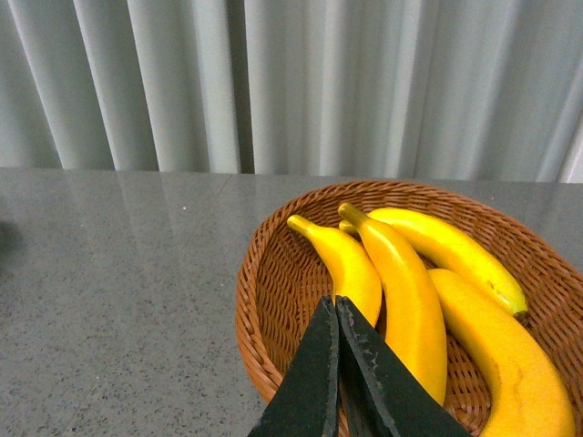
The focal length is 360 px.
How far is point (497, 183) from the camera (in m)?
0.603
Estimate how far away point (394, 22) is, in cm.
52.7
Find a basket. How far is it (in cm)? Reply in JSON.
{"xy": [284, 278], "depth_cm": 33.5}
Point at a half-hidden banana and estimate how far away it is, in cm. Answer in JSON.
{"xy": [355, 277], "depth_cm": 29.6}
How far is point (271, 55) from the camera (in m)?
0.550
